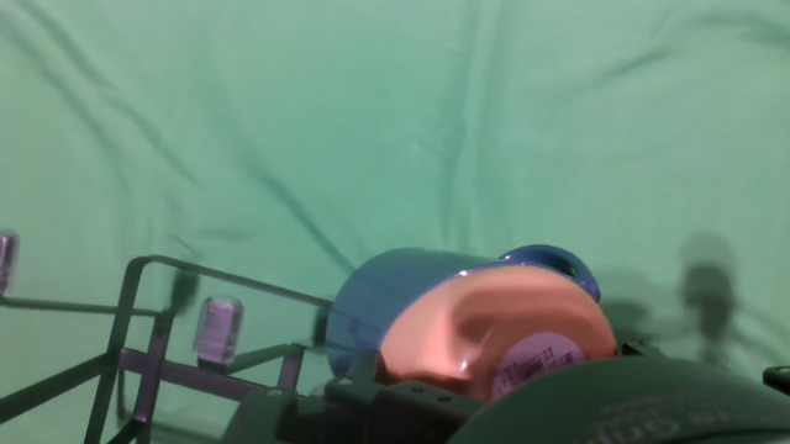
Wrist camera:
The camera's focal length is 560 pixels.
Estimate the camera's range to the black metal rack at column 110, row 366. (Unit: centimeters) About 32.0 cm
